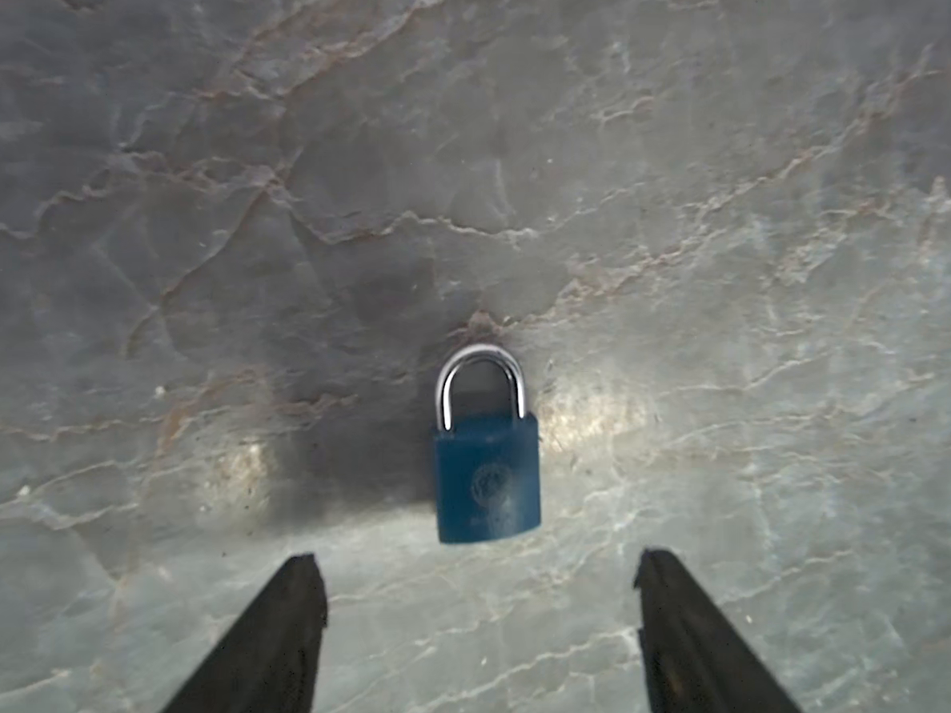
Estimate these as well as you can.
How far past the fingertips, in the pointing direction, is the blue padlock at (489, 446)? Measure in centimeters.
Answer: 3.0 centimeters.
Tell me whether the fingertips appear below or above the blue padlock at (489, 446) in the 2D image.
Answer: Below.
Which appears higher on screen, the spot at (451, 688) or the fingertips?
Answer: The fingertips.
